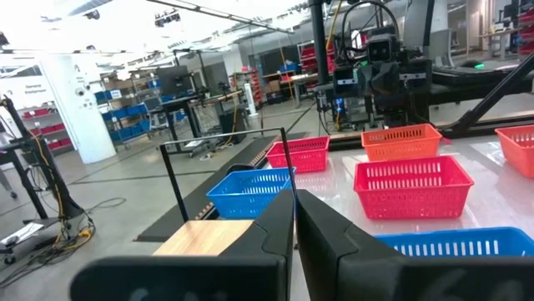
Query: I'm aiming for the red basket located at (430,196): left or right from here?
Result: right
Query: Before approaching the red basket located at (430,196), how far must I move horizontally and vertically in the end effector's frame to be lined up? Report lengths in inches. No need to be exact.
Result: right: 8 inches / down: 5 inches
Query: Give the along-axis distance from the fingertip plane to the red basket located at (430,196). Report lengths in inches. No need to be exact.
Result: 9 inches
